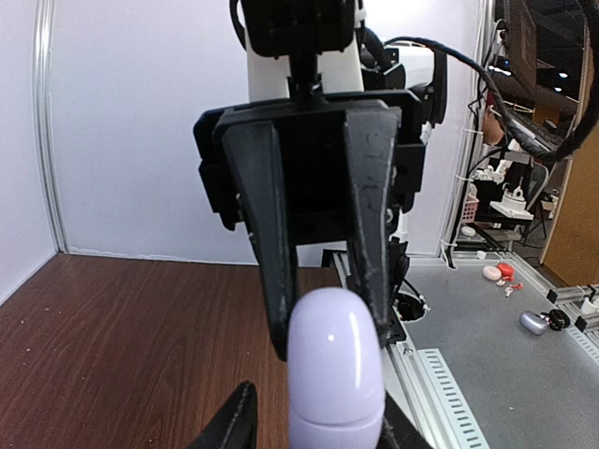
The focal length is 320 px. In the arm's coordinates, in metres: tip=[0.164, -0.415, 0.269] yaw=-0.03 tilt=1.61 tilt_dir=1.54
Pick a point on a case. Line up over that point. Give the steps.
Case: at (335, 365)
Where the gripper would land: (311, 397)
Offset right in the picture ≈ 0.003 m
Offset up in the picture ≈ -0.021 m, ignoring height (the point only appears above the landing spot because of the viewpoint)
Picture right, in the arm's axes = (cos(yaw), sin(yaw)) = (cos(-0.03), sin(-0.03)) = (1.000, -0.030)
Picture up, in the arm's axes = (-sin(yaw), cos(yaw)) = (0.030, 1.000)
Move = offset right × picture right + offset up × picture up = 0.003 × (1.000, -0.030) + (-0.021) × (0.030, 1.000) = (0.002, -0.021) m
New position = tip + move = (0.164, -0.415) + (0.002, -0.021) = (0.166, -0.436) m
Distance to move = √(0.002² + (-0.021)²) = 0.021 m
Lined up to begin with (within 0.02 m)? 0.021 ≥ 0.02, so no
